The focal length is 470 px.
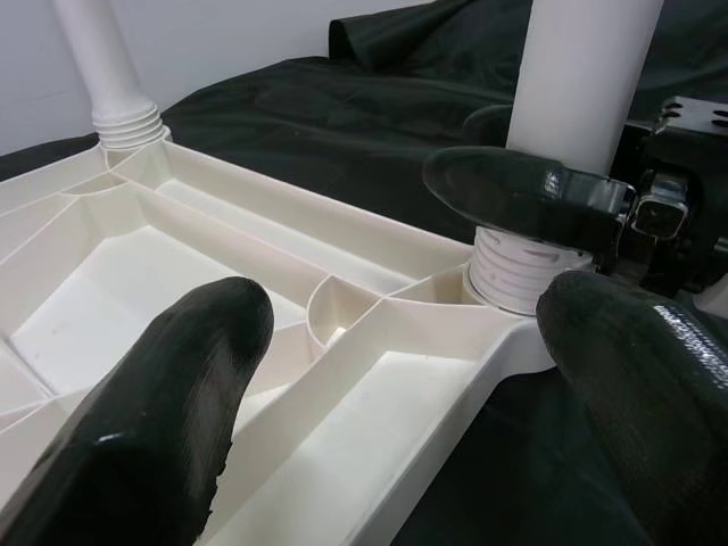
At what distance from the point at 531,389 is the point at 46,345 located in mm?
219

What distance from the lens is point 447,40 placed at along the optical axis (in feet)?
1.736

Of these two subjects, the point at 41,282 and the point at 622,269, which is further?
the point at 41,282

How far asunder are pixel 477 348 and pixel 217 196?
0.650 feet

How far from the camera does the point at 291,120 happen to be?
42.1 centimetres

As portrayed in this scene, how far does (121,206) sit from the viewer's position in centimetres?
28.0

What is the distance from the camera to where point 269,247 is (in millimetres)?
234

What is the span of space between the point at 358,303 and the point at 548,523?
0.353 ft

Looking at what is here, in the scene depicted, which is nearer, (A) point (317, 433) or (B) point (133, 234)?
(A) point (317, 433)

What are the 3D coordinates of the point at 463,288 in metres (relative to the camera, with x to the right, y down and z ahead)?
(0.041, 0.008, 0.200)

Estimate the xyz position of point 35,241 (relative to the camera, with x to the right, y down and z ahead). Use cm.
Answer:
(-18.0, -1.5, 24.6)

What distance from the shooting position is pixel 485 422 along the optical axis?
0.586ft

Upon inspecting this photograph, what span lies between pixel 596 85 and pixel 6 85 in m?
0.477

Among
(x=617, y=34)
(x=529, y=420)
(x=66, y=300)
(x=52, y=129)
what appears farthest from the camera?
(x=52, y=129)

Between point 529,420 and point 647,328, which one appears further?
point 529,420

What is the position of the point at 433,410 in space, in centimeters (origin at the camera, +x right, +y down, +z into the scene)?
(2.4, 5.1, 16.8)

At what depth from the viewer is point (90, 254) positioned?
0.266 m

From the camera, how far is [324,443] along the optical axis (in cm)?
16.4

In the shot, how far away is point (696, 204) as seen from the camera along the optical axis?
0.136m

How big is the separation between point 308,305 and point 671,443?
158 mm

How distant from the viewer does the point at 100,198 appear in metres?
0.275

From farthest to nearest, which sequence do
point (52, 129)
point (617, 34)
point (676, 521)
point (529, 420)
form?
point (52, 129) → point (529, 420) → point (617, 34) → point (676, 521)

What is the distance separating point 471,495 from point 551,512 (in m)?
0.026
